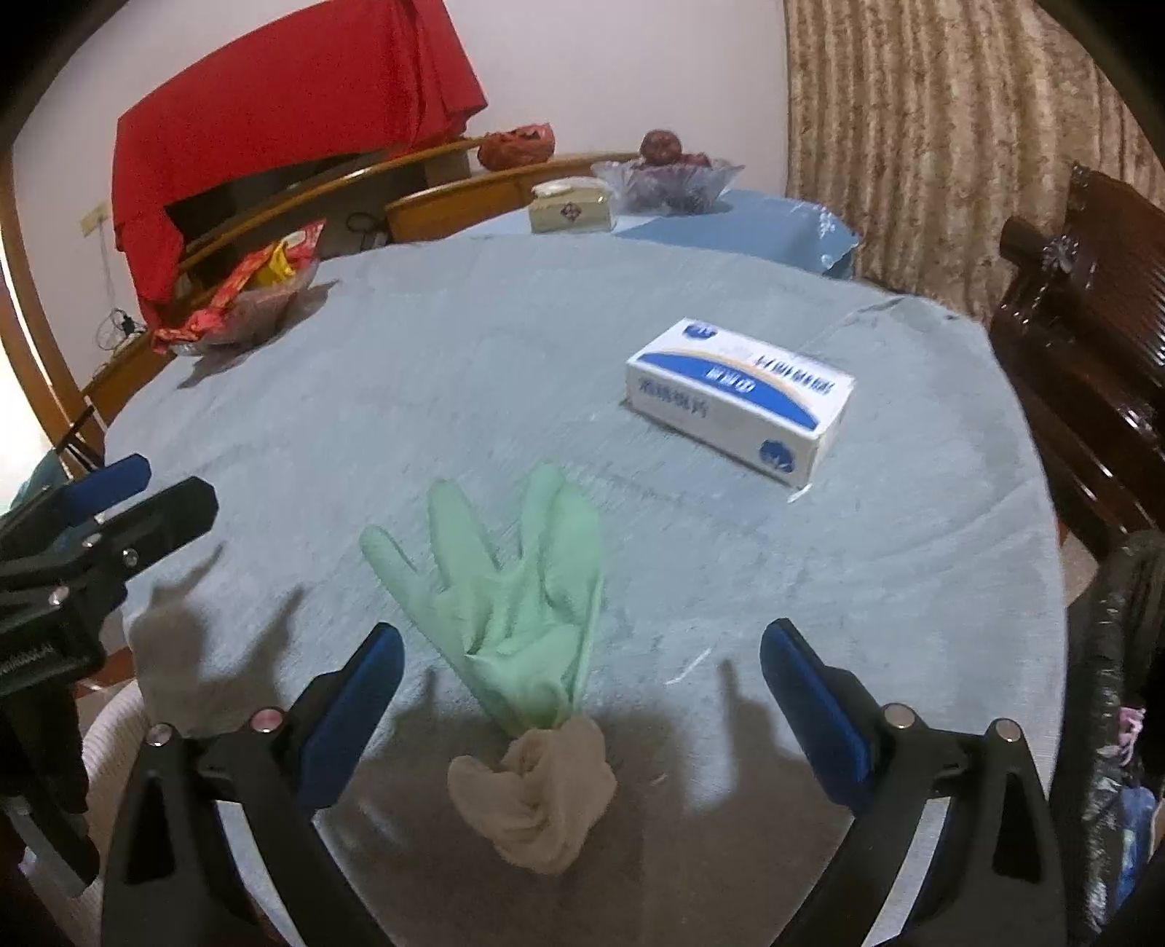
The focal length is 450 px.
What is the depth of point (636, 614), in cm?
15.6
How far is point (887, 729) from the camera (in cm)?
5.9
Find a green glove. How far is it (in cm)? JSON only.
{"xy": [515, 629], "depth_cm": 14.0}
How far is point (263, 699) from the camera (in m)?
0.141
